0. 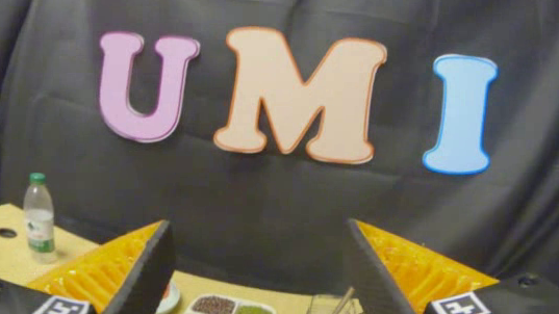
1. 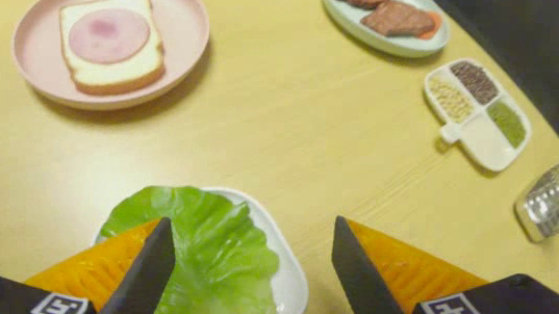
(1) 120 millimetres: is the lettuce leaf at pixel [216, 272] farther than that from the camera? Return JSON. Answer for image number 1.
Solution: {"value": true}
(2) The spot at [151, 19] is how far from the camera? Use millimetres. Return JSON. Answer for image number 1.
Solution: {"value_mm": 303}
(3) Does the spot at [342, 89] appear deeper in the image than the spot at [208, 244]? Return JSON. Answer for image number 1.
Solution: {"value": true}
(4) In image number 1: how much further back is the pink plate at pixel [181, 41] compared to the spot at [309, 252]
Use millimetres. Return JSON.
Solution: {"value_mm": 48}
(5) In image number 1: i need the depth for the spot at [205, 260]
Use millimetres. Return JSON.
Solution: {"value_mm": 219}
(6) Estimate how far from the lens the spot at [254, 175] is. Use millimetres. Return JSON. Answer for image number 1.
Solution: {"value_mm": 289}
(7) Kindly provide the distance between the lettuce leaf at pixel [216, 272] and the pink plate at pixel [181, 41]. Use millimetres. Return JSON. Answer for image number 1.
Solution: {"value_mm": 252}
